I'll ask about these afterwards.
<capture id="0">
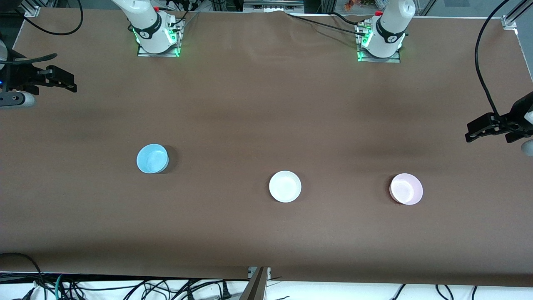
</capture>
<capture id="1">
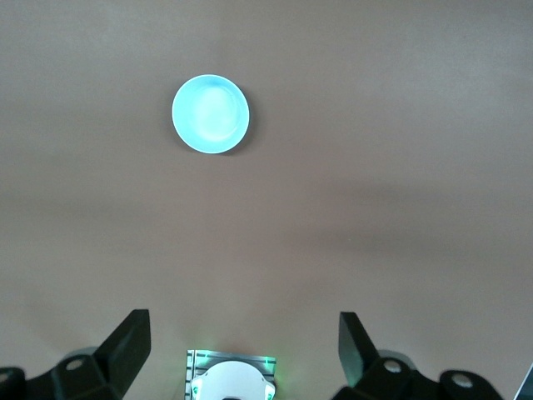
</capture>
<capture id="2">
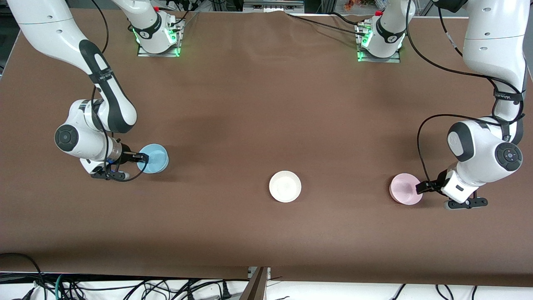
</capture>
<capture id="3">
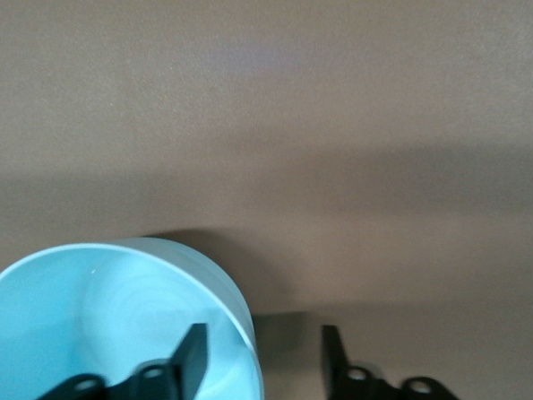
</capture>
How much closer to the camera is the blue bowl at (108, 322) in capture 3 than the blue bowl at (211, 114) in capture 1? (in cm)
36.7 centimeters.
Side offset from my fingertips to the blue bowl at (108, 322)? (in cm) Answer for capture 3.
Left: 8.0 centimeters.
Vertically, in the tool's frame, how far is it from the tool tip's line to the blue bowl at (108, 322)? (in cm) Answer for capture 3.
Up: 0.5 centimeters.
